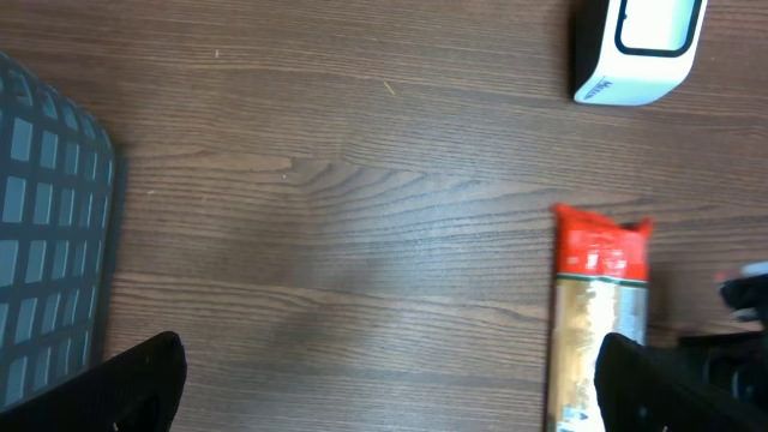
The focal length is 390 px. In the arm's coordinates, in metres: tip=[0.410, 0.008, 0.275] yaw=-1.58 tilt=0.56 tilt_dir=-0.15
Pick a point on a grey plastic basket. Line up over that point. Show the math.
Grey plastic basket: at (57, 151)
Going straight down, the gripper lands at: (358, 281)
Offset right in the picture ~ -0.212 m
Offset up in the picture ~ 0.094 m
Picture right, in the arm's axes = (cos(yaw), sin(yaw)) = (cos(-1.58), sin(-1.58)) = (-0.009, -1.000)
Picture up, in the arm's axes = (-sin(yaw), cos(yaw)) = (1.000, -0.009)
Move = offset right * picture right + offset up * picture up = -0.212 * (-0.009, -1.000) + 0.094 * (1.000, -0.009) = (0.096, 0.211) m
Goal = tip + move = (0.410, 0.008) + (0.096, 0.211) = (0.506, 0.219) m
Distance to move = sqrt(0.096**2 + 0.211**2) = 0.232 m
Already lined up (within 0.02 m)? 0.232 >= 0.02, so no
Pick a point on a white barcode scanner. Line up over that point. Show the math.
White barcode scanner: at (636, 36)
Going straight down, the gripper lands at: (358, 281)
Offset right in the picture ~ 0.243 m
Offset up in the picture ~ 0.222 m
Picture right, in the arm's axes = (cos(yaw), sin(yaw)) = (cos(-1.58), sin(-1.58)) = (-0.009, -1.000)
Picture up, in the arm's axes = (-sin(yaw), cos(yaw)) = (1.000, -0.009)
Move = offset right * picture right + offset up * picture up = 0.243 * (-0.009, -1.000) + 0.222 * (1.000, -0.009) = (0.220, -0.245) m
Goal = tip + move = (0.410, 0.008) + (0.220, -0.245) = (0.630, -0.237) m
Distance to move = sqrt(0.220**2 + (-0.245)**2) = 0.329 m
Already lined up (within 0.02 m)? 0.329 >= 0.02, so no
